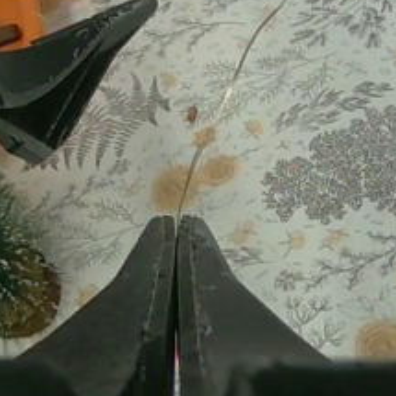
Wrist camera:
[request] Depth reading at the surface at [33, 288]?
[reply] 58.1 cm
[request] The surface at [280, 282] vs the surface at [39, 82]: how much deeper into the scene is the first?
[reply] 31.7 cm
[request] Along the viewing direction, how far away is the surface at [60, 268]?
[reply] 63.0 cm
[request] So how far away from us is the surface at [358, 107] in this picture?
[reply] 61.6 cm
